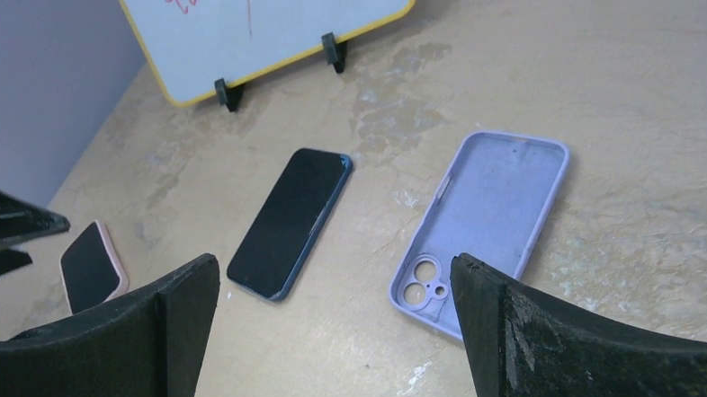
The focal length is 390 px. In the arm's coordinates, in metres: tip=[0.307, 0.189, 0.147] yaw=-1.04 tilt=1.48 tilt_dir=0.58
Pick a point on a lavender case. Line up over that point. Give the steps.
Lavender case: at (487, 211)
Going straight down, the gripper lands at: (437, 346)
Offset right in the image ~ 0.049 m
Offset up in the image ~ 0.085 m
Image right, in the arm's axes = (cos(yaw), sin(yaw)) = (cos(-1.04), sin(-1.04)) = (0.506, -0.862)
Image up, in the arm's axes = (-sin(yaw), cos(yaw)) = (0.862, 0.506)
Move = offset right * image right + offset up * image up = 0.049 * (0.506, -0.862) + 0.085 * (0.862, 0.506) = (0.098, 0.001) m
Target = tip + move = (0.307, 0.189) + (0.098, 0.001) = (0.405, 0.190) m
Distance to move = sqrt(0.098**2 + 0.001**2) = 0.098 m
Lined up before moving (within 0.02 m)? 0.098 >= 0.02, so no
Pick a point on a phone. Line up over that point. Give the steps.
Phone: at (282, 233)
Going straight down, the gripper lands at: (437, 346)
Offset right in the image ~ -0.120 m
Offset up in the image ~ 0.111 m
Image right, in the arm's axes = (cos(yaw), sin(yaw)) = (cos(-1.04), sin(-1.04)) = (0.506, -0.862)
Image up, in the arm's axes = (-sin(yaw), cos(yaw)) = (0.862, 0.506)
Move = offset right * image right + offset up * image up = -0.120 * (0.506, -0.862) + 0.111 * (0.862, 0.506) = (0.035, 0.160) m
Target = tip + move = (0.307, 0.189) + (0.035, 0.160) = (0.342, 0.349) m
Distance to move = sqrt(0.035**2 + 0.160**2) = 0.164 m
Lined up before moving (within 0.02 m)? 0.164 >= 0.02, so no
